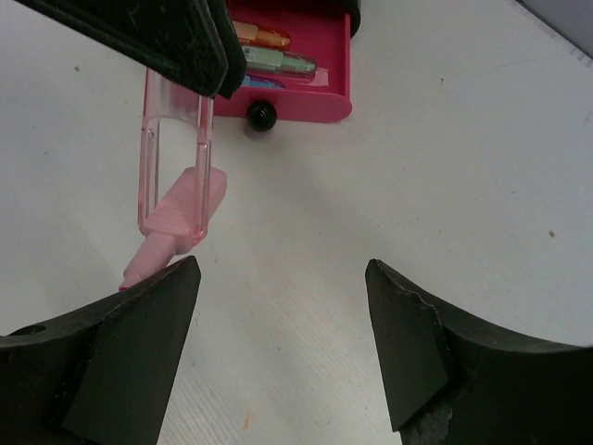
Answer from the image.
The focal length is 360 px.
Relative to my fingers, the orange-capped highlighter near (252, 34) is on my left.
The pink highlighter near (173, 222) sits 4.6 centimeters from the gripper's fingertips.
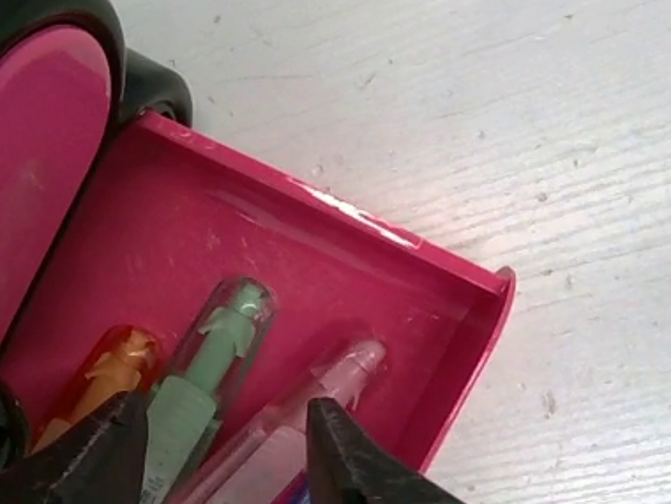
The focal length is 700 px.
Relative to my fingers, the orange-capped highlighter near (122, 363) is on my left.
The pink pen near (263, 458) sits 7.0 centimeters from the gripper's fingertips.
